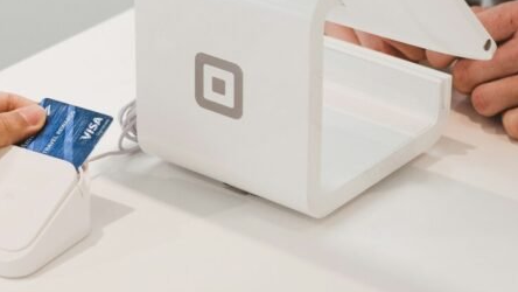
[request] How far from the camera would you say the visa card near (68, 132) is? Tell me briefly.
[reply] Somewhere near 117 centimeters.
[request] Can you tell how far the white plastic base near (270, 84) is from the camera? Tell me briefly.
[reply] I'd estimate 113 centimeters.
